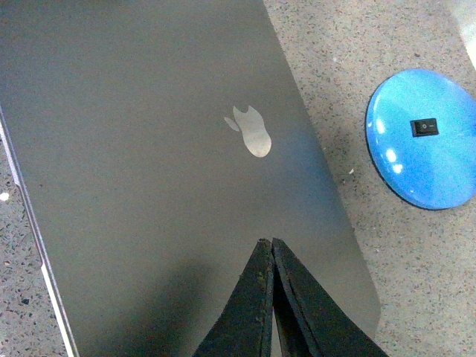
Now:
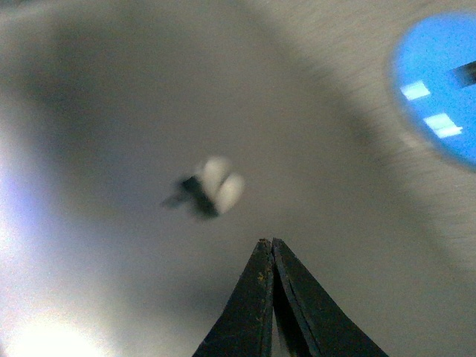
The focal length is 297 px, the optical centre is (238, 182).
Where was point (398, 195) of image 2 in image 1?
[339, 205]
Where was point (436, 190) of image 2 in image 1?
[371, 209]
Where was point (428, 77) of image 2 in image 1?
[393, 119]
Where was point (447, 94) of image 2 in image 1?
[402, 138]
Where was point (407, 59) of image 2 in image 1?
[383, 100]
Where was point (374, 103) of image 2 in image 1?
[345, 129]
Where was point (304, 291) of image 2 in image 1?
on the gripper
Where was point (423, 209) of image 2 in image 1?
[355, 221]
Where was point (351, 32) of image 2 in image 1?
[346, 64]
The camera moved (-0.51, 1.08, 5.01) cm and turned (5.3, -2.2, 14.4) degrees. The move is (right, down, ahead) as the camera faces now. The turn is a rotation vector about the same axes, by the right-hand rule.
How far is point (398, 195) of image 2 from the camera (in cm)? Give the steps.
Match in image 1: (339, 205)
Lens distortion: small
With the camera's turn undone = (339, 205) rotated by (-5.3, 2.2, -14.4) degrees = (359, 205)
Parallax in x = 359 - 398 = -39 px
Pixels from centre = 359 - 238 = 121 px
Depth = (focal length * move right - pixels from centre * move ahead) / parallax = (297 * (-0.51) - 121 * 5.01) / (-39) = (-151.47 - 606.21) / (-39) = -757.68 / (-39) = 19.4 cm
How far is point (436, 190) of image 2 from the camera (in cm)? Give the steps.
Match in image 1: (371, 209)
Lens distortion: small
With the camera's turn undone = (371, 209) rotated by (-5.3, 2.2, -14.4) degrees = (392, 201)
Parallax in x = 392 - 436 = -44 px
Pixels from centre = 392 - 238 = 154 px
Depth = (focal length * move right - pixels from centre * move ahead) / parallax = (297 * (-0.51) - 154 * 5.01) / (-44) = (-151.47 - 771.54) / (-44) = -923.01 / (-44) = 21.0 cm
